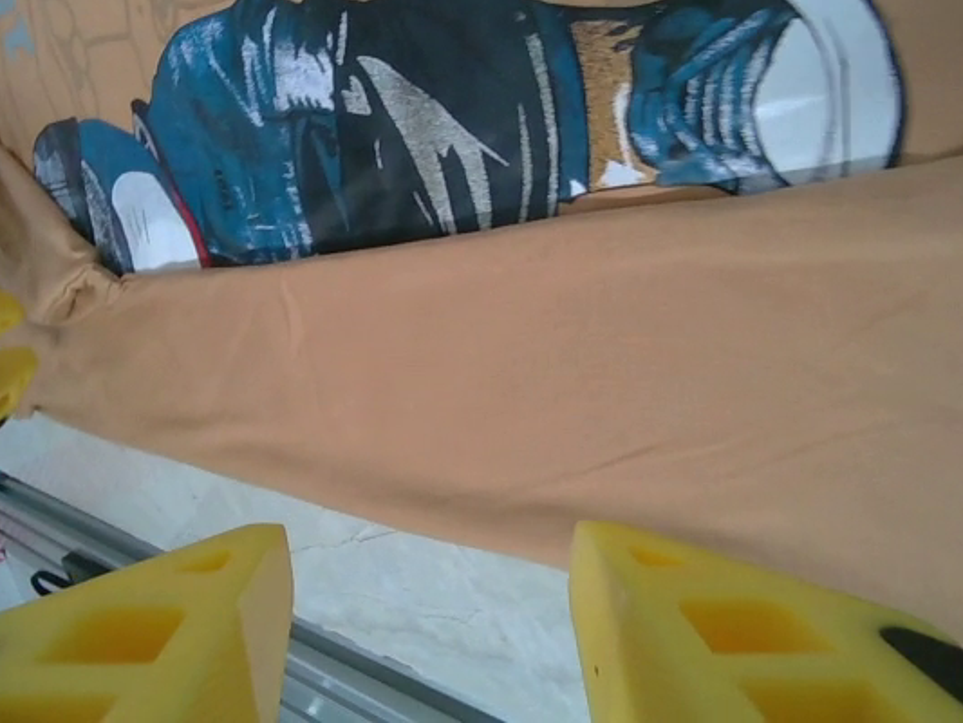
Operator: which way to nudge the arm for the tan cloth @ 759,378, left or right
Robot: Right.
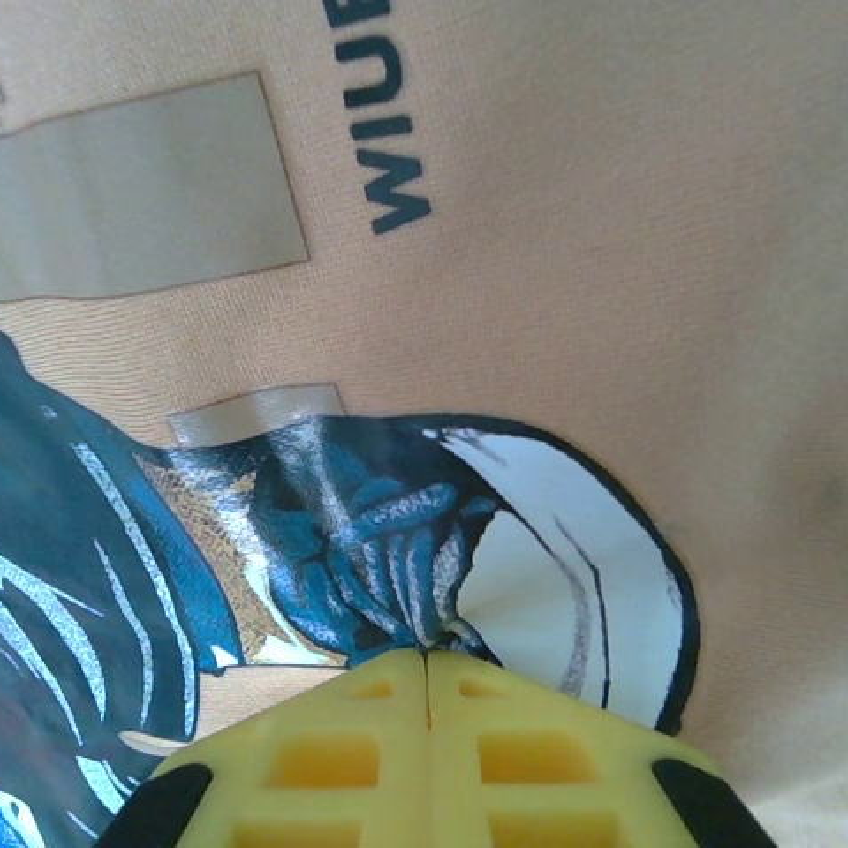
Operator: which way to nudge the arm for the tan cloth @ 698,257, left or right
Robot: Right.
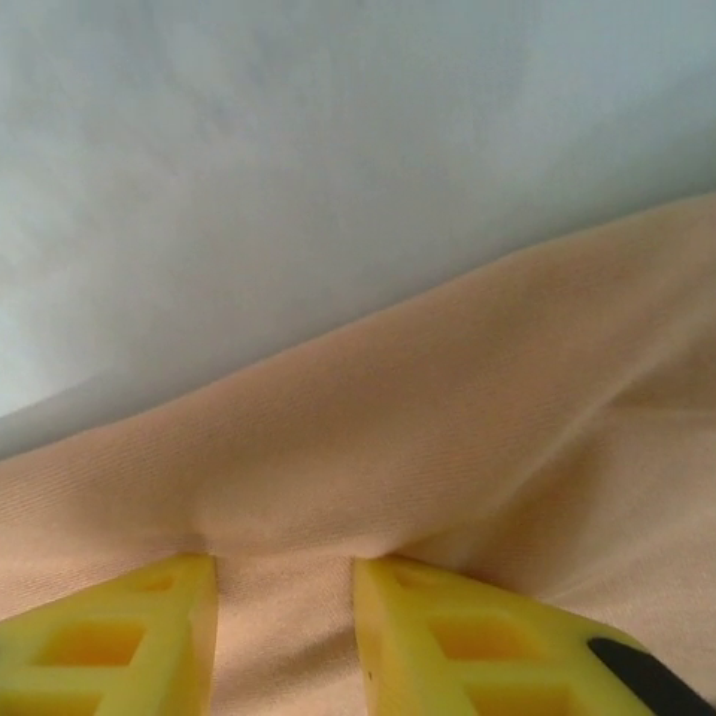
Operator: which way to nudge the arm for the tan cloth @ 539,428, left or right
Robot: Right.
